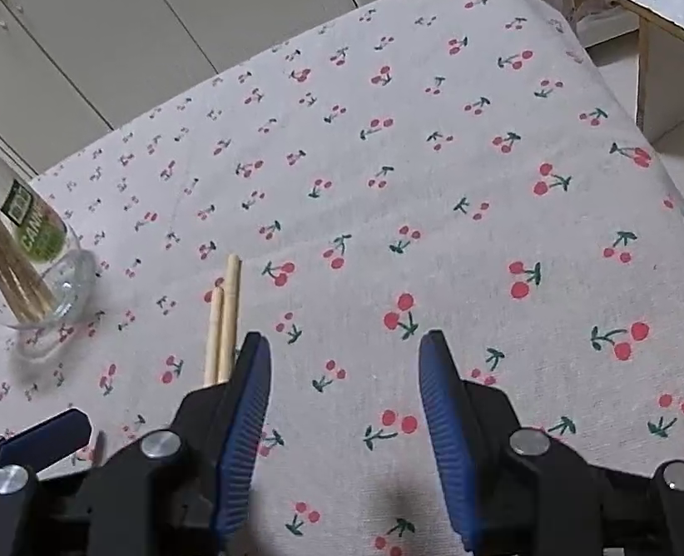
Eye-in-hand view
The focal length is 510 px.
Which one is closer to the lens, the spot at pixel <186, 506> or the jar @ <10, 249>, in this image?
Closer: the spot at pixel <186, 506>
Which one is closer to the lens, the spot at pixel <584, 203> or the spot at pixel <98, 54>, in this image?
Closer: the spot at pixel <584, 203>
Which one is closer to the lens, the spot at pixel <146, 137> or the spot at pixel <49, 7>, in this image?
Closer: the spot at pixel <146, 137>
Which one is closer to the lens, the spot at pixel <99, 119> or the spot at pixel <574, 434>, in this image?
Closer: the spot at pixel <574, 434>
